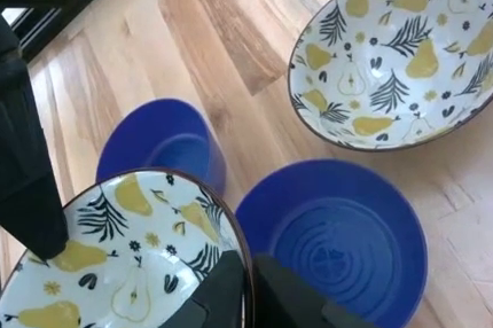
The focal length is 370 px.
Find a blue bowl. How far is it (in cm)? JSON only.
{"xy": [325, 215], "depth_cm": 26.3}
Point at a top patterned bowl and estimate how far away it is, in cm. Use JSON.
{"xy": [404, 59], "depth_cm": 25.3}
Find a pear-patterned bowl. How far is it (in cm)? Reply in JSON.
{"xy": [154, 228], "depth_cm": 15.8}
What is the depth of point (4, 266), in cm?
44.7
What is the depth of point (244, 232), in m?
0.260
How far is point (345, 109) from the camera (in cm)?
26.2
